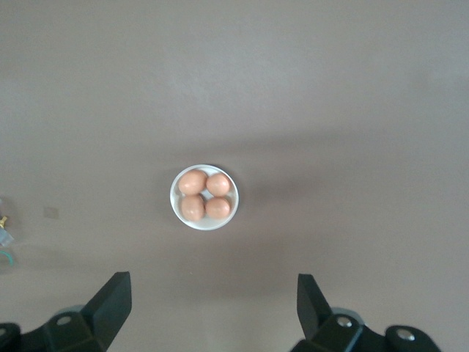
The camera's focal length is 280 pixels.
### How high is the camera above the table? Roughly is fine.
520 millimetres

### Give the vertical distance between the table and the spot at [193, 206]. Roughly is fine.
46 millimetres

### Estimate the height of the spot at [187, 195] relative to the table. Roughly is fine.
36 millimetres

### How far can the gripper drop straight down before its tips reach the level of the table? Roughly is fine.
374 millimetres

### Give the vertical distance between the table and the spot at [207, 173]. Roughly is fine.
20 millimetres

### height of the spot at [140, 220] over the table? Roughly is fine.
0 millimetres

